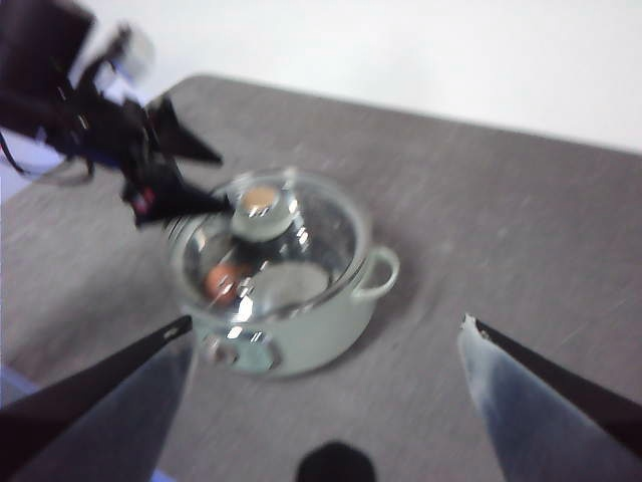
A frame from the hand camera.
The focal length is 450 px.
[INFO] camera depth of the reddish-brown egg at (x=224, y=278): 572 mm.
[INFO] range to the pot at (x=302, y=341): 473 mm.
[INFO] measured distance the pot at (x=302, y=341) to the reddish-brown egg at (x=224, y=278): 155 mm.
